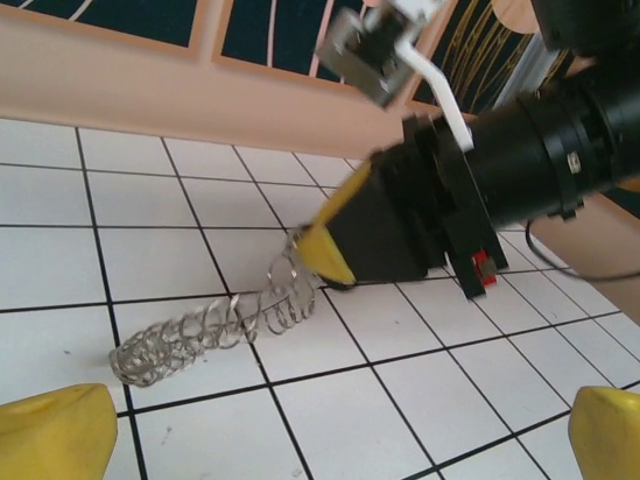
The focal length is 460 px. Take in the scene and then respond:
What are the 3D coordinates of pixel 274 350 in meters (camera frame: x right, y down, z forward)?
(-0.038, 0.092, 0.386)

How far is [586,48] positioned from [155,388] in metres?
0.319

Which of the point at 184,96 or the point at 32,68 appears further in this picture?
the point at 184,96

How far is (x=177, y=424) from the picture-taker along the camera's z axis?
1.003 feet

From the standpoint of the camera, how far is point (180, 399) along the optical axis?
1.054 feet

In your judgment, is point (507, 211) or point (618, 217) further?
point (618, 217)

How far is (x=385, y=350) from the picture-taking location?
17.01 inches

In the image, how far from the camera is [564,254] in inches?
32.15

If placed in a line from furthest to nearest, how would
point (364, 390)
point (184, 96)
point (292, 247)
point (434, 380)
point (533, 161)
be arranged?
point (184, 96), point (434, 380), point (364, 390), point (292, 247), point (533, 161)

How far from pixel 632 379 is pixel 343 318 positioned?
1.236 ft

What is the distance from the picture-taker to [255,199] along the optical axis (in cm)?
57.1

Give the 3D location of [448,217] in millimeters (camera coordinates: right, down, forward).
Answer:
(53, -9, 187)

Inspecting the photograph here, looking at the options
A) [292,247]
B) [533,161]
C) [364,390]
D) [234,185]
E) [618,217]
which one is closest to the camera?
[533,161]

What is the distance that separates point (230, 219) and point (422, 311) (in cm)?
23.6

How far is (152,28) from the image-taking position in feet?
1.864

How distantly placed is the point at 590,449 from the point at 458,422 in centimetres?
33.2

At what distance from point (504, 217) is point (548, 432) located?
1.012ft

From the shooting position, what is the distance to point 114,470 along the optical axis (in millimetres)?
270

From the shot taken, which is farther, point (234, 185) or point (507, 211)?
point (234, 185)

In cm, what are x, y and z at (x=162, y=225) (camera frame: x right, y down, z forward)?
(-15.8, -1.5, 46.8)

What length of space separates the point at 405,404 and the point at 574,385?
23.1cm

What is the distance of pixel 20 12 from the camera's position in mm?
505

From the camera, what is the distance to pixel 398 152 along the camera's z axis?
0.703 ft
